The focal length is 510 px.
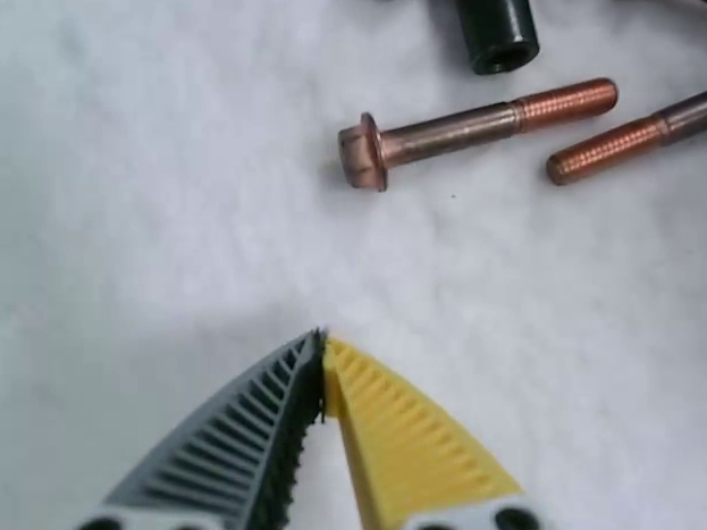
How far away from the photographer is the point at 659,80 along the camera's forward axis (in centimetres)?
14.0

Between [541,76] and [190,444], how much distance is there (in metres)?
0.127

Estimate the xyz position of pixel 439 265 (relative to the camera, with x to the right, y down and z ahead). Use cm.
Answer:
(2.3, 0.0, 13.9)

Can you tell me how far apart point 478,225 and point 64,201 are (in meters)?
0.116

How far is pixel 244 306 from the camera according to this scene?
0.141 metres

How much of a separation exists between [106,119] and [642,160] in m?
0.150

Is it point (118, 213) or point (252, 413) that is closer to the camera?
point (252, 413)

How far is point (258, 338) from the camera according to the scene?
13.9cm

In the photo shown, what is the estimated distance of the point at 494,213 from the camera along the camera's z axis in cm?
14.0

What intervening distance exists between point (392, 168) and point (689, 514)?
0.389 feet

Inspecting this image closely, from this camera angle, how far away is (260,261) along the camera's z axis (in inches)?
5.57

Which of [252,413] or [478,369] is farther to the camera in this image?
[478,369]

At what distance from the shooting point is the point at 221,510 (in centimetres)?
7.6

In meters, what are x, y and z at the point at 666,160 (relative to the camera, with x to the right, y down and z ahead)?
(0.084, -0.028, 0.138)

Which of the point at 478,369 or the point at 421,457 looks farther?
the point at 478,369

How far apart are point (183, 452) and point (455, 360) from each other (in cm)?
7.5

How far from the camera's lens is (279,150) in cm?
14.4

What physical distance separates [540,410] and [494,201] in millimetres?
57

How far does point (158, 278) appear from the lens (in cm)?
14.2

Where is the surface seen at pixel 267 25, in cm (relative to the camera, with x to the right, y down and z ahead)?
(-2.5, -6.9, 14.8)

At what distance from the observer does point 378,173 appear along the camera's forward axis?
12.9 centimetres
